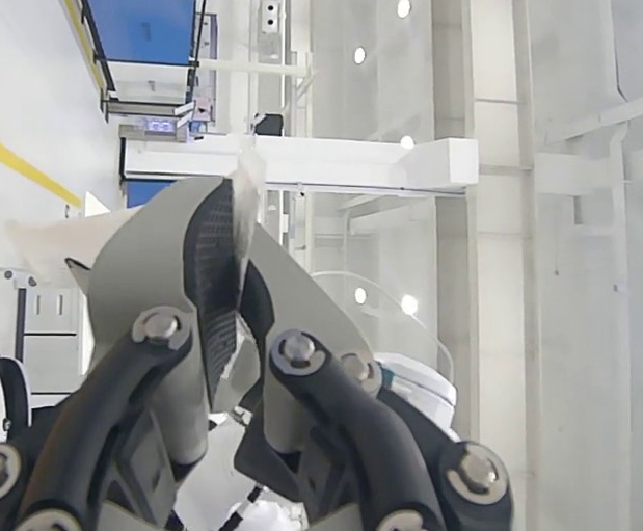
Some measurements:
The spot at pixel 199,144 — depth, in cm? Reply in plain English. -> From where the picture was taken, the spot at pixel 199,144 is about 619.2 centimetres away.
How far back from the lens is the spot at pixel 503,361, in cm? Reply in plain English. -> The camera sees the spot at pixel 503,361 at a depth of 579.7 centimetres.
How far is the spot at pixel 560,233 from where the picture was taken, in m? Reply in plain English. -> The camera is separated from the spot at pixel 560,233 by 5.494 metres.
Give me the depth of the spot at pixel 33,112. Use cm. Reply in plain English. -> Looking through the camera, the spot at pixel 33,112 is about 281.9 centimetres away.
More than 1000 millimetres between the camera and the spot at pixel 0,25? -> Yes.
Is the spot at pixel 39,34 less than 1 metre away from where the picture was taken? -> No.
